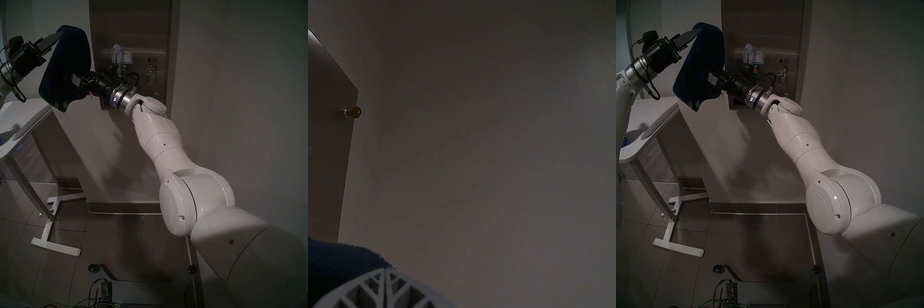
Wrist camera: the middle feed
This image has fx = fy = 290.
What distance separates the spot at (473, 135) from the camera? 70.9 centimetres.
Give the 3D distance separating the spot at (353, 40) and the spot at (583, 261). 67.9 centimetres.
Give the depth of the spot at (360, 79) relative to the camera. 66.3 centimetres.
I want to know how far the spot at (586, 109) is from the camera. 69.9 centimetres.
Does the spot at (599, 142) fall at a range of less than 30 centimetres from the camera? No.
What's nearer the camera in this picture, the spot at (412, 66) or the spot at (353, 40)? The spot at (353, 40).
How far is the spot at (583, 261) from me, looking through this camera? 60.0 centimetres.
What distance separates the spot at (586, 109) from the spot at (412, 66)? 43.2 centimetres.
